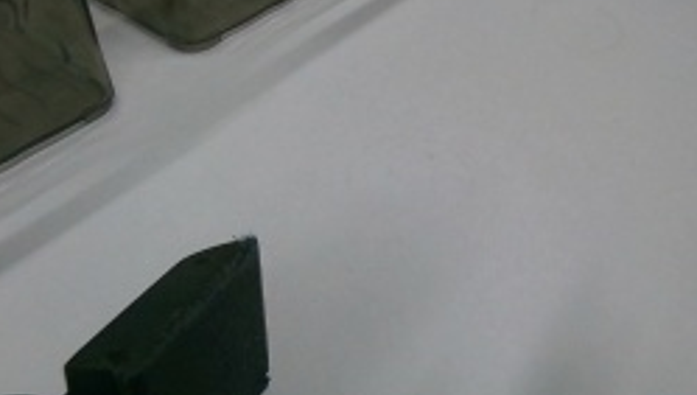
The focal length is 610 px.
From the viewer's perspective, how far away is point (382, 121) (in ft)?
0.686

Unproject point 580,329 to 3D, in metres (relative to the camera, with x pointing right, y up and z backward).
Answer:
(0.062, -0.035, -0.155)

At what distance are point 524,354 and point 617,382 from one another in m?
0.025

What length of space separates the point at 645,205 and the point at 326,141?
10.6 cm

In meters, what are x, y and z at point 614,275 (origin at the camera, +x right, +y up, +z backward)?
(0.077, -0.023, -0.167)

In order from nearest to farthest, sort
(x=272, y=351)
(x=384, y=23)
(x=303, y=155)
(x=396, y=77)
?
(x=272, y=351) < (x=303, y=155) < (x=396, y=77) < (x=384, y=23)

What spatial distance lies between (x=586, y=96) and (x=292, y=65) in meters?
0.110

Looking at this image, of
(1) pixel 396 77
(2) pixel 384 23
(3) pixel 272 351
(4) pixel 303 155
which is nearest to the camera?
(3) pixel 272 351

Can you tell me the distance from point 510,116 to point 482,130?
14mm

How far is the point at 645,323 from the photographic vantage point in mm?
156

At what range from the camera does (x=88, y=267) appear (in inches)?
6.61

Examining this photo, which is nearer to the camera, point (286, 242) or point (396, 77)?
point (286, 242)

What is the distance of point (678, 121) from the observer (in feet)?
0.703

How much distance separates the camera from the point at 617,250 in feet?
0.568

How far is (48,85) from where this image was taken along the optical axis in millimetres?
188

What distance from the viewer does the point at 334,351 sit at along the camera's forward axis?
0.151m

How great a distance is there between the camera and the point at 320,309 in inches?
6.27

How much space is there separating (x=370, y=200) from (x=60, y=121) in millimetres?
95

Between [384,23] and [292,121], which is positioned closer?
[292,121]

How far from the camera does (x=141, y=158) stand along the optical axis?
19.5 centimetres

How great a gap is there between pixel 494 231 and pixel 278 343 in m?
0.070

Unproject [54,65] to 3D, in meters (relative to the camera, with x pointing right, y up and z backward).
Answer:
(-0.081, 0.036, -0.187)

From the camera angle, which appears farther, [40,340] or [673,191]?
[673,191]
